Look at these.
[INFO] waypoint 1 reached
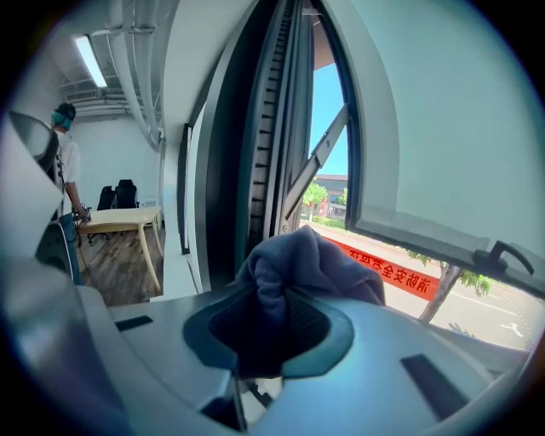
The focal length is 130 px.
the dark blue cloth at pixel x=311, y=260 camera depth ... 9.0 cm.
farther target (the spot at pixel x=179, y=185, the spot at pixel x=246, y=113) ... The spot at pixel x=179, y=185.
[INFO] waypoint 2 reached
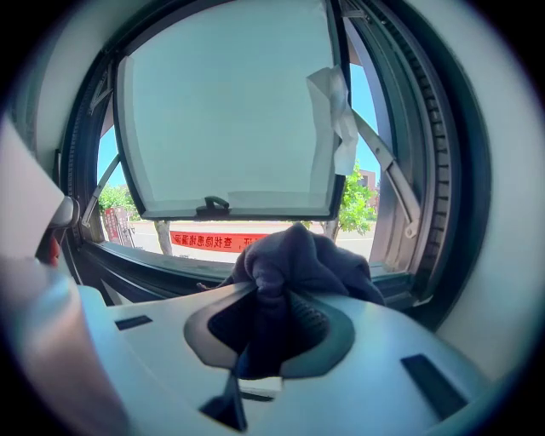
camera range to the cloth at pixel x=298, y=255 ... 9.4 cm.
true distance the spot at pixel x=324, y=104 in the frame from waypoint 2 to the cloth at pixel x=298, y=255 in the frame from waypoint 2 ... 34.6 cm.
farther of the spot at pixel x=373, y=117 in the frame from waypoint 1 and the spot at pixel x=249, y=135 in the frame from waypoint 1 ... The spot at pixel x=373, y=117 in the frame from waypoint 1.
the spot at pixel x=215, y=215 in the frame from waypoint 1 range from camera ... 11.3 cm.
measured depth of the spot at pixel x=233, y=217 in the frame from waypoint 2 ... 41.1 cm.
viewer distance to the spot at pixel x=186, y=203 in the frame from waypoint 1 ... 140.9 cm.
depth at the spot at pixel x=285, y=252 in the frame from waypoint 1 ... 9.4 cm.
